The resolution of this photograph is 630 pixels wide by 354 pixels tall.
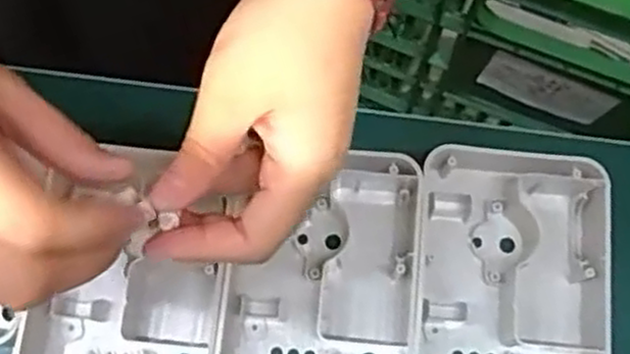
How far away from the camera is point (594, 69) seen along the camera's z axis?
0.476 meters

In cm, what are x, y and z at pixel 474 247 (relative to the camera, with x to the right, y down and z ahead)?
(8.9, 3.9, 43.2)

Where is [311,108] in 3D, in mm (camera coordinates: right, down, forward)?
(-1, -23, 262)

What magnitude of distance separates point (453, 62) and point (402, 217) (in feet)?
0.544

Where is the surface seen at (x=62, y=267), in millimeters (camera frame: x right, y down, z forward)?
(-78, 28, 244)

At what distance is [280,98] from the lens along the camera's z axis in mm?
261

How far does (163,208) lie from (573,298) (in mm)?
253

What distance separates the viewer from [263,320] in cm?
42.4

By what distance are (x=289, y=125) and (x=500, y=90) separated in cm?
33.7

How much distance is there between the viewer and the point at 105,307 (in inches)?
16.80

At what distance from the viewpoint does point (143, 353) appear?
0.423 m

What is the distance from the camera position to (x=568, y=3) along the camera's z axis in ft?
1.374

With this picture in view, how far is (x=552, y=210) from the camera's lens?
1.444ft

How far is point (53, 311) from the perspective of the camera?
1.361 ft

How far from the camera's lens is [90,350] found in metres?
0.424
